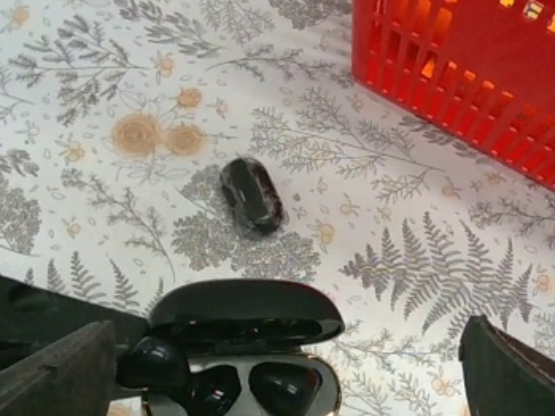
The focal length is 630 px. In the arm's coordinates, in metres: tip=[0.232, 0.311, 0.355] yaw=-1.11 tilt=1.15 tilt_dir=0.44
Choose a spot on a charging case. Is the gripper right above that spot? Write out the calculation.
Charging case: at (247, 319)
Going straight down, the gripper lands at: (287, 350)
Error right in the picture ≈ -0.010 m
Error up in the picture ≈ 0.006 m
Picture right, in the arm's axes = (cos(yaw), sin(yaw)) = (cos(-1.11), sin(-1.11)) = (0.445, -0.896)
Picture up, in the arm's axes = (-sin(yaw), cos(yaw)) = (0.896, 0.445)
Move = error right × picture right + error up × picture up = -0.010 × (0.445, -0.896) + 0.006 × (0.896, 0.445) = (0.001, 0.012) m
New position = tip + move = (0.232, 0.311) + (0.001, 0.012) = (0.233, 0.323) m
Distance to move = √(0.001² + 0.012²) = 0.012 m
Lined up (within 0.02 m)? 0.012 < 0.02, so yes
